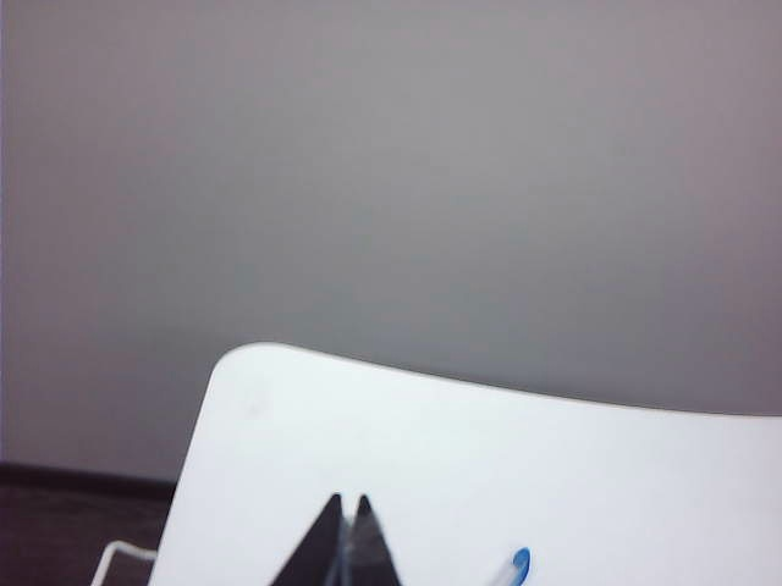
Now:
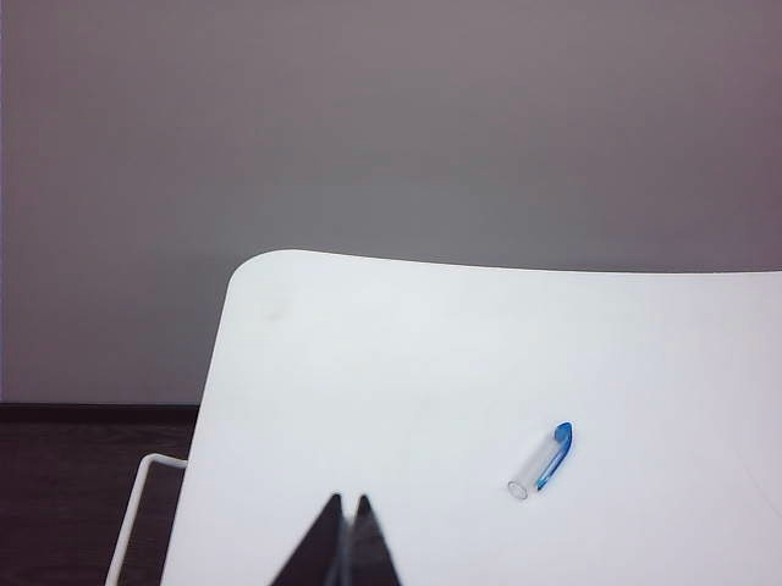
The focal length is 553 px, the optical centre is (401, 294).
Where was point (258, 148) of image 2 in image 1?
[246, 234]
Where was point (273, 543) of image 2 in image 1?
out of view
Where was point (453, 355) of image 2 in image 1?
[423, 469]
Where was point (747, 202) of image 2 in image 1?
[688, 339]
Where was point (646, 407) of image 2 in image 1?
[599, 538]
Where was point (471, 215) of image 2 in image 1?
[438, 320]
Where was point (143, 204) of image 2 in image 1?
[120, 272]
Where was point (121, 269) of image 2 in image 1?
[82, 332]
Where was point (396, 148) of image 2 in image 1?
[377, 251]
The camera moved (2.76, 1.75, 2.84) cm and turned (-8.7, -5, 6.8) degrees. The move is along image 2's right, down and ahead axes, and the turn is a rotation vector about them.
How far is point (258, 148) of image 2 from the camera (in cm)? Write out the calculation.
Match in image 1: (246, 234)
Lens distortion: small
With the camera's turn undone = (246, 234) rotated by (8.7, 5, -6.8) degrees = (283, 166)
Parallax in x = 283 - 258 = 25 px
Pixels from centre = 283 - 401 = -118 px
Depth = (focal length * move right - pixels from centre * move ahead) / parallax = (553 * 2.76 - (-118) * 2.84) / 25 = (1526.28 - (-335.12)) / 25 = 1861.4 / 25 = 74.5 cm
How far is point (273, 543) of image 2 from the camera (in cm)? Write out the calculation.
Match in image 1: out of view, so can't triangulate
Depth: about 28.3 cm
